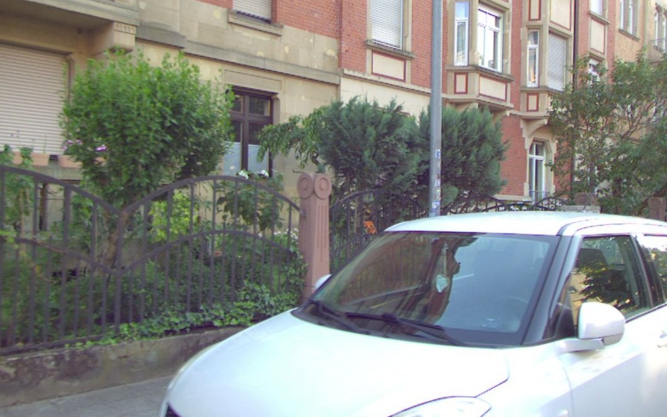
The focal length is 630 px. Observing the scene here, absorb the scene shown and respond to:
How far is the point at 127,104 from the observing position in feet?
16.1

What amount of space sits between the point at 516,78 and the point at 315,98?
935 cm

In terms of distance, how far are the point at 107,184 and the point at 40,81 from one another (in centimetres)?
608

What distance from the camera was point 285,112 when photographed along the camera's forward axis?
14060 millimetres

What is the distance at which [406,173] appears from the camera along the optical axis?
739 cm

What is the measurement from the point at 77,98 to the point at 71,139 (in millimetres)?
361

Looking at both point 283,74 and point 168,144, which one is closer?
point 168,144

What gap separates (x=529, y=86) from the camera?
21.5 metres

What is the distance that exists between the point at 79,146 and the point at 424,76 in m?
13.6

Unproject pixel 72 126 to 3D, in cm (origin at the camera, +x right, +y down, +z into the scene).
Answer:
(-209, -63, 493)

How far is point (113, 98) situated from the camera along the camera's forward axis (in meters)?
4.93

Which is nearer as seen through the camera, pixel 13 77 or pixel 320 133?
pixel 320 133

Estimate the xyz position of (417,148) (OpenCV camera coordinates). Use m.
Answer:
(1.04, -0.72, 7.92)

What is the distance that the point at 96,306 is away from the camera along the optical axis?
561 cm

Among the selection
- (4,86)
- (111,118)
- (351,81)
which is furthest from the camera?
(351,81)

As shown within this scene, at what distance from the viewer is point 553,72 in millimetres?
22233

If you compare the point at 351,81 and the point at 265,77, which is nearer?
the point at 265,77

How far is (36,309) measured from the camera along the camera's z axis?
18.2 feet

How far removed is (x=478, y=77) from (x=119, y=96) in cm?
1508

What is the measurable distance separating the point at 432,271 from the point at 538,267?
3.00ft

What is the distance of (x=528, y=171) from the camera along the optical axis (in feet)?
71.7

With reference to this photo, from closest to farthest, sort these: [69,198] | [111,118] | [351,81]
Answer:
[69,198], [111,118], [351,81]

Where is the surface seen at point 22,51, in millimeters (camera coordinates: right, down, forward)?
(-5052, -2449, 9959)
